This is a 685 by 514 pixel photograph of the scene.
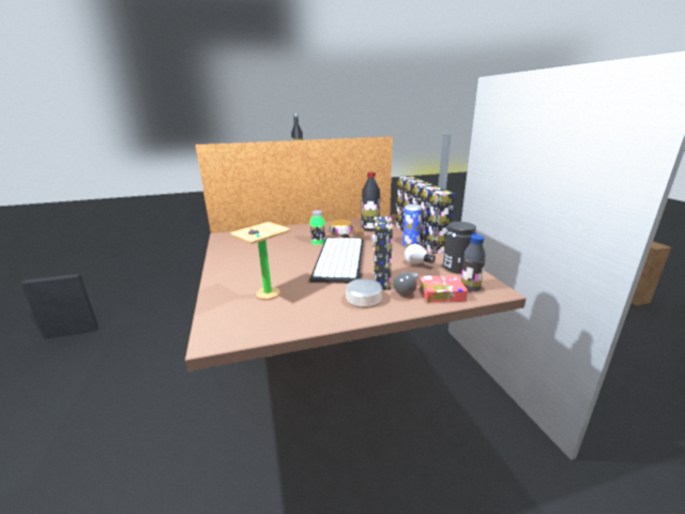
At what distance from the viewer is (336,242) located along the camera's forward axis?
1151 millimetres

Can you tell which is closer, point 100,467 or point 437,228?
point 437,228

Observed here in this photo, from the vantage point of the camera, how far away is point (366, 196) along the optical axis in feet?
4.088

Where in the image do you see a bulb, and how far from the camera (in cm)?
[419,255], 98.7 cm

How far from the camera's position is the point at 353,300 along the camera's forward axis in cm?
80.8

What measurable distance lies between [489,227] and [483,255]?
65.8 centimetres

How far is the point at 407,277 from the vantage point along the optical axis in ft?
2.714

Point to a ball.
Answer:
(405, 284)

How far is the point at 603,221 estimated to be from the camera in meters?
0.963

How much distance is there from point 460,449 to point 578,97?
1.165m

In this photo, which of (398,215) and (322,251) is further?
(398,215)

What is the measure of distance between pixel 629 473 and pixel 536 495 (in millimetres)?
335

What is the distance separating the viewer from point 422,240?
3.756ft

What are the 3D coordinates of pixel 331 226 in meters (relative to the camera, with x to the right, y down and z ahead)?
(-0.041, -0.110, 1.266)

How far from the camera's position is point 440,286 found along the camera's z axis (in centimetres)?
83.3

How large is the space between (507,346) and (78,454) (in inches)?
64.10

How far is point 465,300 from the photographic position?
82.3cm

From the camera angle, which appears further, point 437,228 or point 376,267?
point 437,228

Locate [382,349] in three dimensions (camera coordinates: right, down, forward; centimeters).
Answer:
(19.7, 45.3, 171.7)

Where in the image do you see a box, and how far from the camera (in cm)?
[442,289], 81.9 cm
